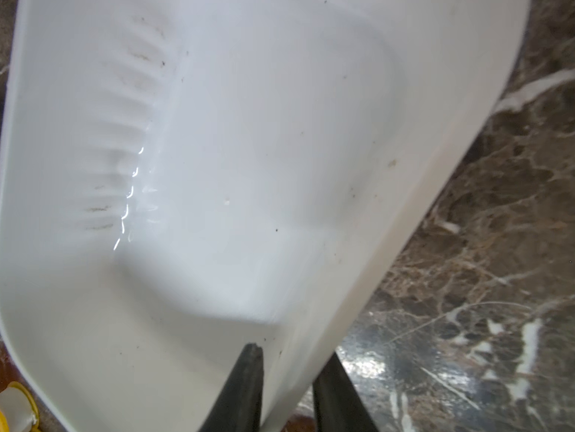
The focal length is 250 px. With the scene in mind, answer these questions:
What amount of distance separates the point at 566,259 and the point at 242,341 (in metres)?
0.17

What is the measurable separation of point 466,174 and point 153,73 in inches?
6.86

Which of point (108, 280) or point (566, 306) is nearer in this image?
point (566, 306)

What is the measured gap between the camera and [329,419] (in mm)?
63

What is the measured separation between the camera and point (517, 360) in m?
0.12

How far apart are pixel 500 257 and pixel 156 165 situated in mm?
195

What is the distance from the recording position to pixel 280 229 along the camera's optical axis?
0.473 ft

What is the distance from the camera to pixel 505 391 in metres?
0.12

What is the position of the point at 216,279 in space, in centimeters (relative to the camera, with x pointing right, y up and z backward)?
(-4.6, -3.8, -16.2)

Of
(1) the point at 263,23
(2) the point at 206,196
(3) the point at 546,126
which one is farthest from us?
(2) the point at 206,196

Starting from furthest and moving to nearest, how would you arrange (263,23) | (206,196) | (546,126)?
(206,196)
(263,23)
(546,126)

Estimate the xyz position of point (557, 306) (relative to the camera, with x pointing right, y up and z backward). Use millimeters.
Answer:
(118, -37, -109)

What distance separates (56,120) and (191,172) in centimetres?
6.7

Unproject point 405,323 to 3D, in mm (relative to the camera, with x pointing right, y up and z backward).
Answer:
(62, -52, -132)

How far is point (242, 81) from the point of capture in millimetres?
136

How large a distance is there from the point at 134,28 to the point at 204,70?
1.49 inches

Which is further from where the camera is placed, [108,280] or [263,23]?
[108,280]

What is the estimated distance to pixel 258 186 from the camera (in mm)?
143

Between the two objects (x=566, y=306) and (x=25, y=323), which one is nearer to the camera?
(x=566, y=306)

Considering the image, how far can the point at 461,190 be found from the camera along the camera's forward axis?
0.377ft

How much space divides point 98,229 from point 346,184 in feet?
0.51

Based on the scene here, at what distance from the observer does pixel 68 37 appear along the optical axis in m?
0.11

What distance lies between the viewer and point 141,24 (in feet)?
0.43
